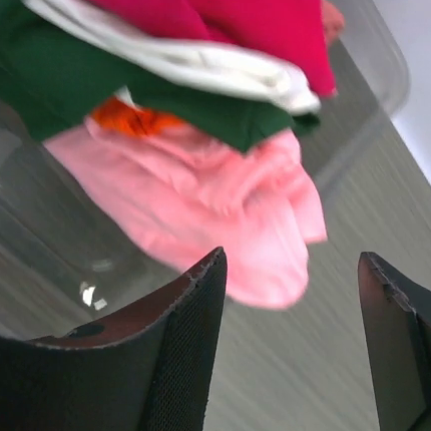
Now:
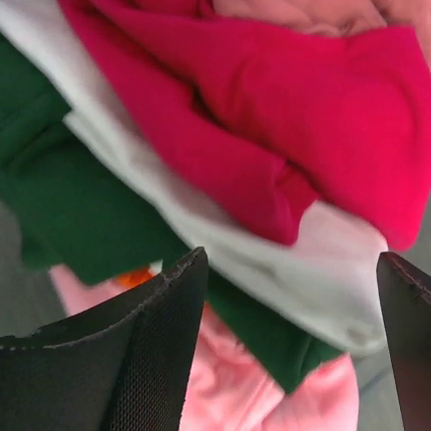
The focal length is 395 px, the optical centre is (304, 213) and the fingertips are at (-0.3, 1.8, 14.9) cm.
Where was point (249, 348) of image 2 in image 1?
[218, 138]
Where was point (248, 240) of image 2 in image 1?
[183, 43]
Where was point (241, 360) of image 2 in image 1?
[215, 159]
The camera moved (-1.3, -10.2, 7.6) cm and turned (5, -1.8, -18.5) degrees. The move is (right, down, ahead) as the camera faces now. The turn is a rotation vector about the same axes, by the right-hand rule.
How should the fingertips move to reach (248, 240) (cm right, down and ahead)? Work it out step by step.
Same point in image 1: (183, 43)
Lens distortion: small
Corrected for the turn = (183, 43) rotated by (-5, 1.8, 18.5) degrees = (252, 57)
Shift in y = 57 − 240 = -183 px
Pixels from centre = 57 − 213 = -156 px
Depth = (focal length × move down − pixels from centre × move ahead) / shift = (395 × (-10.2) − (-156) × 7.6) / (-183) = (-4029 − (-1185.6)) / (-183) = -2843.4 / (-183) = 15.5 cm
Right of the camera = (x − centre x) × depth / focal length = (248 − 304) × 15.5 / 395 = -2.2 cm
Down from the camera = (y − centre y) × depth / focal length = (240 − 213) × 15.5 / 395 = 1.1 cm
Offset = (right, down, depth) − fingertips = (-2.2, 1.1, 15.5) − (-0.3, 1.8, 14.9) = (-1.9, -0.7, 0.6) cm
Is that point where the fingertips would close? maybe
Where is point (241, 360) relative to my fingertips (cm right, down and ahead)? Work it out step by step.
Same point in image 1: (215, 159)
Lens distortion: small
Corrected for the turn = (215, 159) rotated by (-5, 1.8, 18.5) degrees = (244, 170)
Shift in y = 170 − 360 = -190 px
Pixels from centre = 170 − 213 = -43 px
Depth = (focal length × move down − pixels from centre × move ahead) / shift = (395 × (-10.2) − (-43) × 7.6) / (-190) = (-4029 − (-326.8)) / (-190) = -3702.2 / (-190) = 19.5 cm
Right of the camera = (x − centre x) × depth / focal length = (241 − 304) × 19.5 / 395 = -3.1 cm
Down from the camera = (y − centre y) × depth / focal length = (360 − 213) × 19.5 / 395 = 7.3 cm
Offset = (right, down, depth) − fingertips = (-3.1, 7.3, 19.5) − (-0.3, 1.8, 14.9) = (-2.8, 5.5, 4.6) cm
Is that point where the fingertips would close? no
